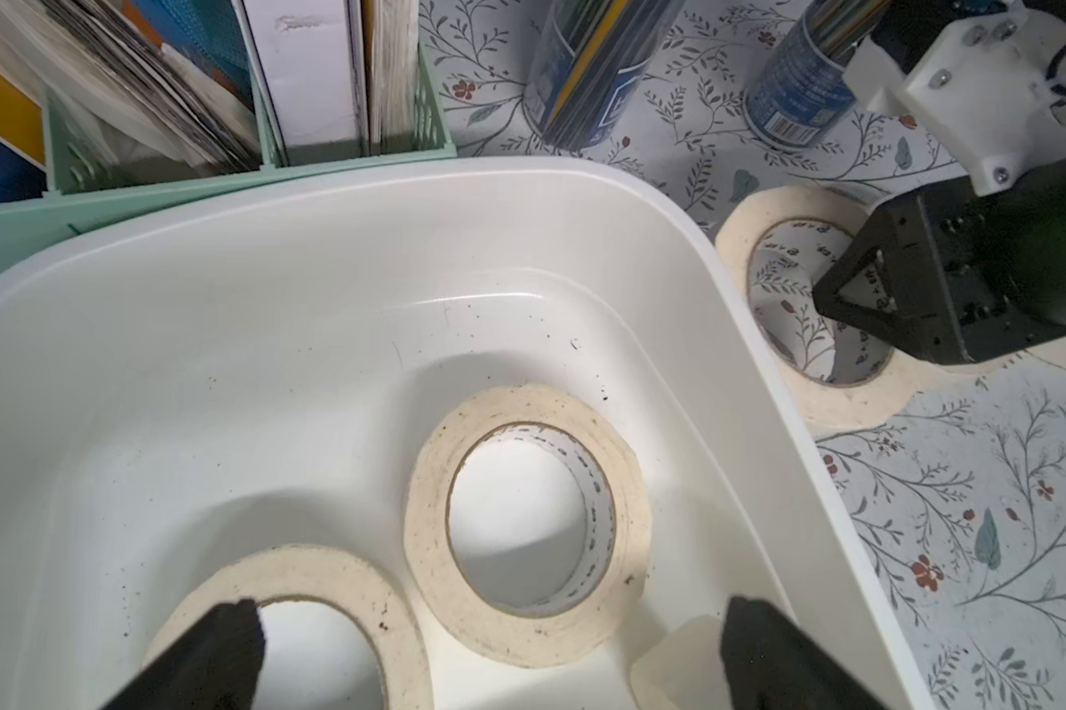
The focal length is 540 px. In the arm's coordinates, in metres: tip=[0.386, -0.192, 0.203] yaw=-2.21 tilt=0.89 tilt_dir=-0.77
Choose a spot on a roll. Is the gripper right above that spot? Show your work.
Roll: at (547, 632)
Where the gripper would land: (429, 597)
Error right in the picture ~ 0.050 m
Error up in the picture ~ -0.014 m
Picture right, in the arm's axes = (cos(yaw), sin(yaw)) = (cos(-2.21), sin(-2.21)) = (-0.597, -0.803)
Picture up, in the arm's axes = (-sin(yaw), cos(yaw)) = (0.803, -0.597)
Move = error right * picture right + error up * picture up = 0.050 * (-0.597, -0.803) + (-0.014) * (0.803, -0.597) = (-0.041, -0.032) m
Goal = tip + move = (0.386, -0.192) + (-0.041, -0.032) = (0.345, -0.224) m
Distance to move = sqrt((-0.041)**2 + (-0.032)**2) = 0.052 m
Lined up (within 0.02 m)? 0.052 >= 0.02, so no
